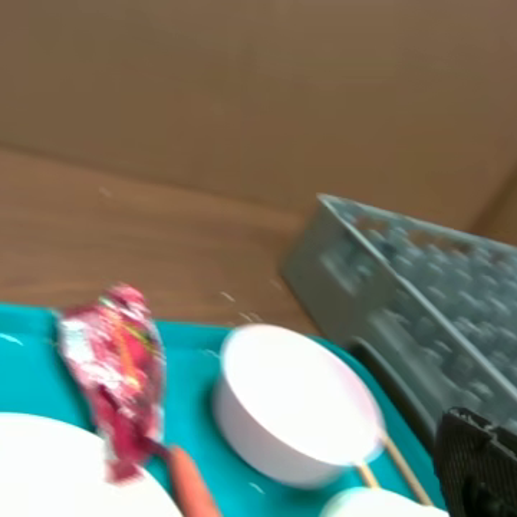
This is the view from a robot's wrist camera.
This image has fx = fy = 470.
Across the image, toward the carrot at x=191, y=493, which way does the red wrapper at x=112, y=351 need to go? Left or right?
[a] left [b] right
[b] right
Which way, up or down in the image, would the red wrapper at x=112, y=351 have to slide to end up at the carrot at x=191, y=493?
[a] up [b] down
[b] down
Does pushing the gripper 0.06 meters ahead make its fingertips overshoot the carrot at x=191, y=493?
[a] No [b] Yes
[a] No
